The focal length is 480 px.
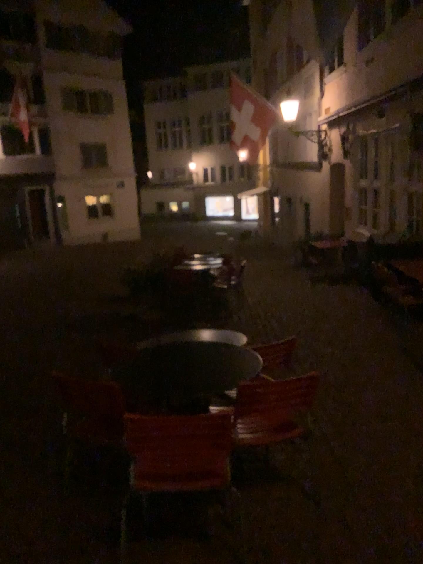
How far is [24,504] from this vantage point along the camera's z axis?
2549 millimetres

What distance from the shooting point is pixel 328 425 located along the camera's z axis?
341 cm

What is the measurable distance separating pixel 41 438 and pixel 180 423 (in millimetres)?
1846

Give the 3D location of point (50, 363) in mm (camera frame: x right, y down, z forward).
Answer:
(-1661, 911, 4941)

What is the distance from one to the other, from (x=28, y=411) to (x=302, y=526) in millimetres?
2351

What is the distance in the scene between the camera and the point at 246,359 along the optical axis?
2.55 m

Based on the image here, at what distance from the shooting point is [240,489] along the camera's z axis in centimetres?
267

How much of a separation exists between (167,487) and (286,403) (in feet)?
2.38

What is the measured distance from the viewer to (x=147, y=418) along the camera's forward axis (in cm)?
188

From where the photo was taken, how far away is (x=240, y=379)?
2357mm

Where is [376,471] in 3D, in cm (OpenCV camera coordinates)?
(98, 115, 280)

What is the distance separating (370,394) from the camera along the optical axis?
12.8 ft

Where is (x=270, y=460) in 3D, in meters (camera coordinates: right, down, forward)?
(0.38, 1.15, 2.97)

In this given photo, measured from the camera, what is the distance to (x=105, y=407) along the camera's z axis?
235 cm

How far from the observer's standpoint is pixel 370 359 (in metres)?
4.73
